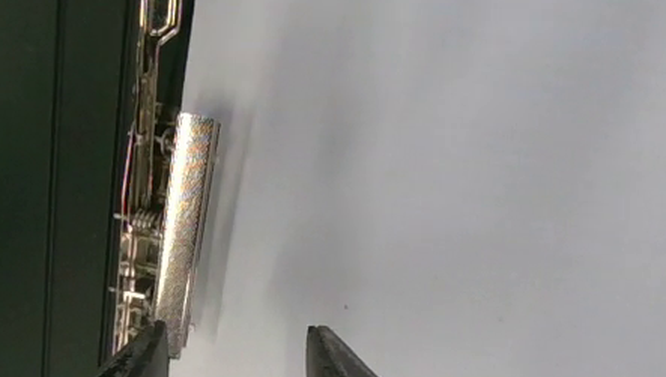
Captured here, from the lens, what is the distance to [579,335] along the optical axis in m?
0.188

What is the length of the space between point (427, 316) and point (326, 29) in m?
0.085

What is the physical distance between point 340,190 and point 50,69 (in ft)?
0.295

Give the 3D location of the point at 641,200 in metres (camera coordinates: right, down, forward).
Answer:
(0.079, 0.004, 0.180)

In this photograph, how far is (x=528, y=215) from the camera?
0.182 metres

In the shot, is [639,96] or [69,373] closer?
[639,96]

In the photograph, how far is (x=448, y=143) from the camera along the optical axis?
179 mm

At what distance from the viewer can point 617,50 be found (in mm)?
172

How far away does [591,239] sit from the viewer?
183mm

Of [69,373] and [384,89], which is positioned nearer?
[384,89]

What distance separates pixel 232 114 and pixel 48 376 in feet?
0.357

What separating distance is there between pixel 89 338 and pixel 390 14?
0.438 feet

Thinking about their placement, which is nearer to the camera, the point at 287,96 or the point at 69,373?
the point at 287,96

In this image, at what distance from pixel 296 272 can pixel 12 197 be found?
0.297 ft

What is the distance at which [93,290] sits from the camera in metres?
0.196

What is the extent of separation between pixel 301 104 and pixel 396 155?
0.029 meters

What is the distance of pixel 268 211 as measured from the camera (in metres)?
0.185

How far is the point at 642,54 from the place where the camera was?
0.564 ft

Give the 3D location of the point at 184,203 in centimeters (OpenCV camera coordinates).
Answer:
(-4.1, 0.4, 17.7)

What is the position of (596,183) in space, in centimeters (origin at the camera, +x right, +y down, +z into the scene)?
(6.8, -0.1, 17.9)

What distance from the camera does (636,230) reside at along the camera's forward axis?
181 millimetres
